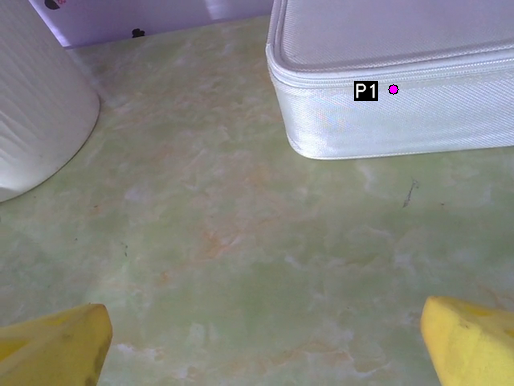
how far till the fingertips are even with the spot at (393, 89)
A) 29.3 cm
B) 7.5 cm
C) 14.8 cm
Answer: C
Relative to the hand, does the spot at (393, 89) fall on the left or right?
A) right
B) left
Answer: A
